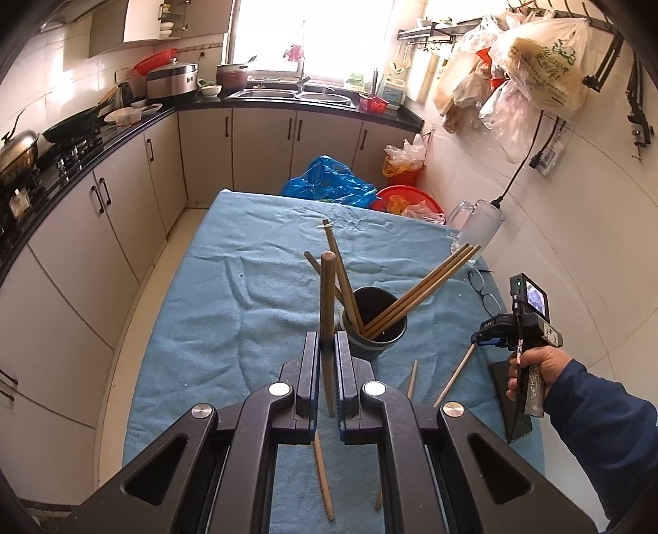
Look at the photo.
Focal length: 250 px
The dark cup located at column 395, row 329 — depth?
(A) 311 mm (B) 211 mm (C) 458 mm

A

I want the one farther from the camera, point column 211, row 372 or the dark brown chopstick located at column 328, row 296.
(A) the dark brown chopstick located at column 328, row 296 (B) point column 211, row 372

B

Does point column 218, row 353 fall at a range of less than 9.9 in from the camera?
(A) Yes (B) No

B

